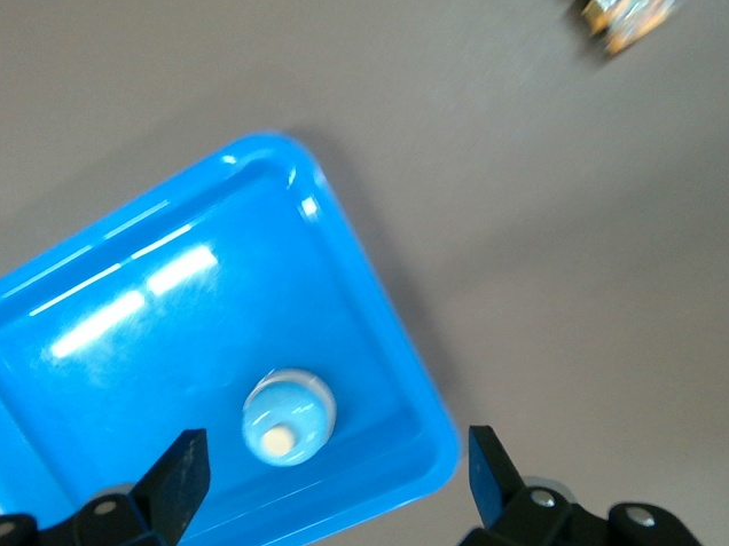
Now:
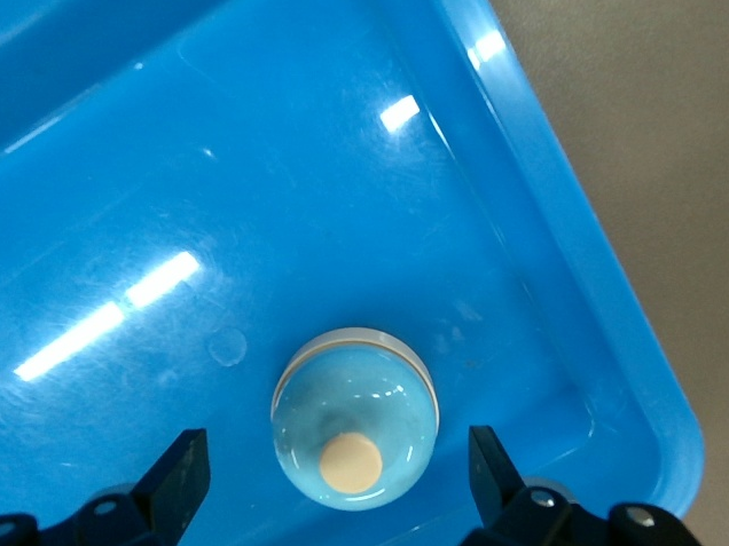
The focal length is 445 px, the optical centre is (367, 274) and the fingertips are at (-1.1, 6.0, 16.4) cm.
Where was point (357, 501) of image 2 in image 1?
[282, 462]
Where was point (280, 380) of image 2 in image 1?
[251, 393]
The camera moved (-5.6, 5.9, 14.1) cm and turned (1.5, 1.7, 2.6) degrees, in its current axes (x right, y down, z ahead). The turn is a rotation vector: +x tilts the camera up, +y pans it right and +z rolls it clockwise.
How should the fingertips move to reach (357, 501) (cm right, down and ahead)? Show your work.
Same point in image 1: (282, 462)
Lens distortion: small
Without the rotation = (282, 462) rotated by (-1.5, -1.7, -2.6) degrees = (276, 481)
Disparity in x = 276 − 357 = -81 px
Pixels from centre = 276 − 367 = -91 px
Depth = (focal length × move right − pixels from centre × move ahead) ÷ disparity = (445 × (-5.6) − (-91) × 14.1) ÷ (-81) = (-2492 − (-1283.1)) ÷ (-81) = -1208.9 ÷ (-81) = 14.9 cm
Right of the camera = (x − centre x) × depth ÷ focal length = (357 − 367) × 14.9 ÷ 445 = -0.3 cm
Down from the camera = (y − centre y) × depth ÷ focal length = (501 − 274) × 14.9 ÷ 445 = 7.6 cm
Offset = (right, down, depth) − fingertips = (-0.3, 7.6, 14.9) − (-1.1, 6.0, 16.4) = (0.8, 1.6, -1.5) cm
If I closed now, would that point be between the fingertips? maybe
